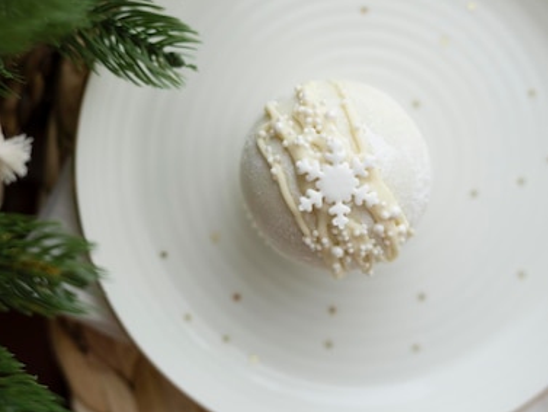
> Is the spot at pixel [310, 35] nearer to the point the photo was taken from than the spot at pixel [115, 31]?
No
> How distant is the white dessert sphere @ [336, 175] from the spot at pixel [115, 31]? (Unit: centimeters) Tell me briefly.
Roughly 10.4 cm in a straight line.
> I'm trying to figure out if the spot at pixel [449, 133] or the white dessert sphere is closer to the camera. Which? Tell me briefly.
The closer one is the white dessert sphere.
> The spot at pixel [140, 147] from the spot at pixel [449, 133], distance? (Unit: centimeters) Tell me briefly.
Looks like 13.0 cm.
